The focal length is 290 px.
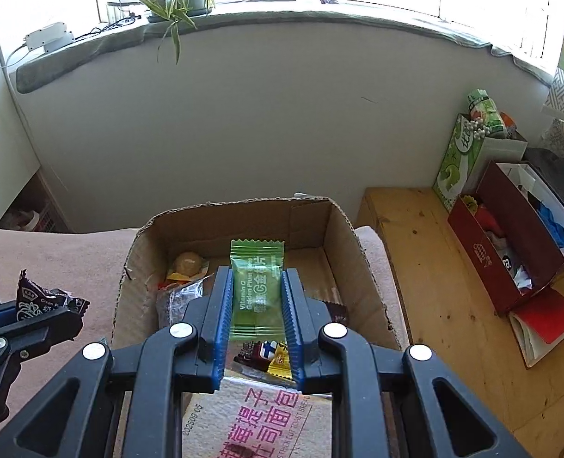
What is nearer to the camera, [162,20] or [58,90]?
[162,20]

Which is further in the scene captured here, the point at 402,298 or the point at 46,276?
the point at 402,298

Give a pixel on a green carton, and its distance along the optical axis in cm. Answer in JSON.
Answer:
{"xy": [456, 161], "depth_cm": 62.1}

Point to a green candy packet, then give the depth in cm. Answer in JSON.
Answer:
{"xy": [255, 289], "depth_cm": 12.1}

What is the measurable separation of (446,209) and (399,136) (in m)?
0.244

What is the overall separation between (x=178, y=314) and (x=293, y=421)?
4.24 inches

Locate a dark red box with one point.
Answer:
(516, 245)

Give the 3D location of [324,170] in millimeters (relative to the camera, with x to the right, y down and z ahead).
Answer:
(108, -143, 696)

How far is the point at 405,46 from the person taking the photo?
1.530 feet

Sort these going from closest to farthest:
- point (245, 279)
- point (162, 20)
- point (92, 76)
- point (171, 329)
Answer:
point (171, 329) → point (245, 279) → point (162, 20) → point (92, 76)

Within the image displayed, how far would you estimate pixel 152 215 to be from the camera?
2.533 feet

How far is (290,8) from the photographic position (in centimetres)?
42.7

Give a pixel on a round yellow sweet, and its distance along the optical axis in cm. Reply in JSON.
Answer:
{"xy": [186, 263], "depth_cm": 23.8}

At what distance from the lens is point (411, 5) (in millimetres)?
929

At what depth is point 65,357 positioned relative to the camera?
0.614 feet

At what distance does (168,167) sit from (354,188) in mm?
486

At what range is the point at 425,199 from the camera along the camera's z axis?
718 millimetres

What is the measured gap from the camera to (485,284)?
1.692 ft

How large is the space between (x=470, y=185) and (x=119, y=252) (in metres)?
0.736

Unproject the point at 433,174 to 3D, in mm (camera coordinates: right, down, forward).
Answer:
(434, -146, 719)

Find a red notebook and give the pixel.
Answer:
(543, 323)

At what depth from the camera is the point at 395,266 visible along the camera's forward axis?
572 millimetres
